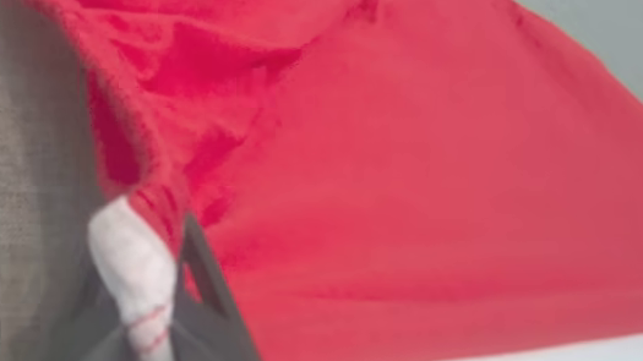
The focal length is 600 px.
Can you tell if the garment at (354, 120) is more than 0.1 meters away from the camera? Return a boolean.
true
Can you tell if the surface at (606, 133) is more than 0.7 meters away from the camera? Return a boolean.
false
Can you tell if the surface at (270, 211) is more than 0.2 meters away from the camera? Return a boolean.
false
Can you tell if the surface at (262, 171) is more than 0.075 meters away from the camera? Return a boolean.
true
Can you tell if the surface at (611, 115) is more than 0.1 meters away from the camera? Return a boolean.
true
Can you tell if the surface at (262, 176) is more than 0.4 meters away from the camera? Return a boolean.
false
